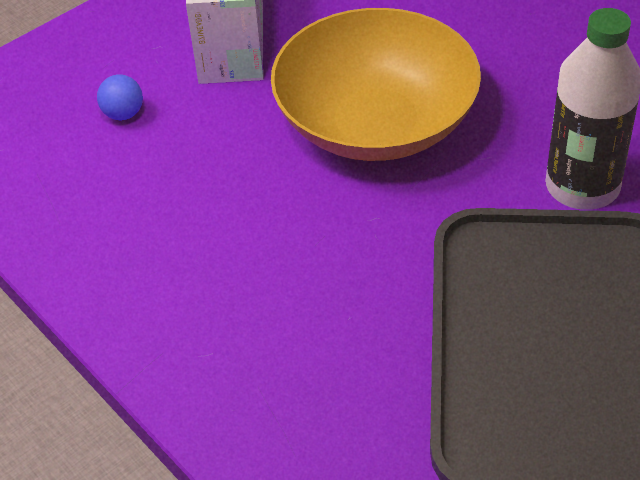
How far into the scene is the ball at <119, 97>, counting from the camera? Round it. Write numbers in words. Answer: one hundred seven centimetres
Quick check: how far is the bowl at <375, 82> from the bottle at <594, 115>? Round it. Write numbers in words. Answer: twenty-four centimetres
What depth would a depth sensor at the camera report for the bowl at <375, 82>? Round it. Write numbers in words. Answer: one hundred eleven centimetres
Please compute the straight-line distance between the ball at <119, 97> and pixel <257, 31>. Round it. Write numbers in words. Answer: thirteen centimetres
What's the z-distance of the bottle at <594, 115> from the camera? Round it. Write numbers in words. Answer: ninety-two centimetres
Could you estimate how far pixel <577, 216> is from the camera? Round it. Write numbers in words. Answer: ninety-eight centimetres
Compute the depth difference, pixel <331, 114> minus pixel <593, 47>. Round it. Write numbers in words. Answer: eighteen centimetres
